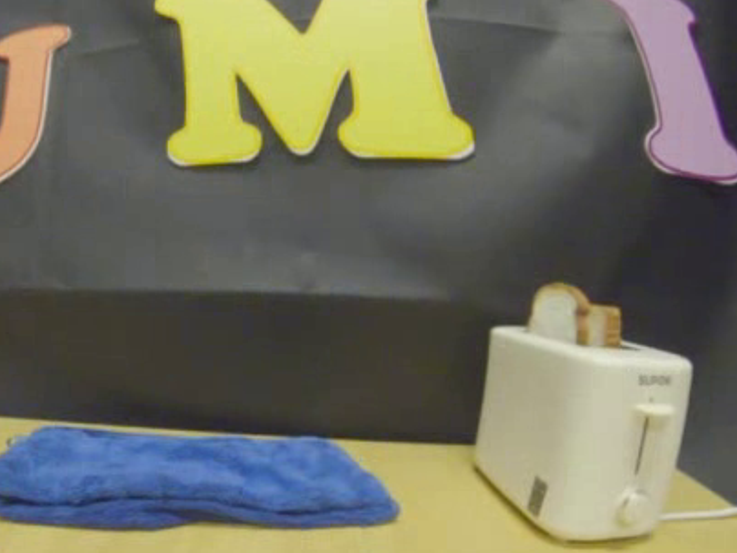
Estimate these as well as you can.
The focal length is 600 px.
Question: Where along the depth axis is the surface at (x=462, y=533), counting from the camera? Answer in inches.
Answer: Approximately 16.9 inches.

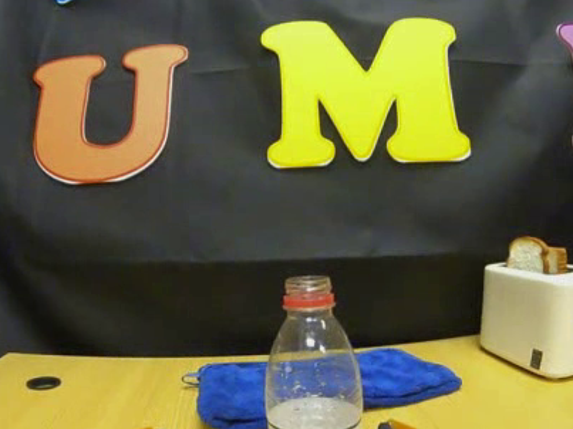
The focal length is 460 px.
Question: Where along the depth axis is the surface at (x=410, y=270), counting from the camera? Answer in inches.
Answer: Approximately 27.0 inches.

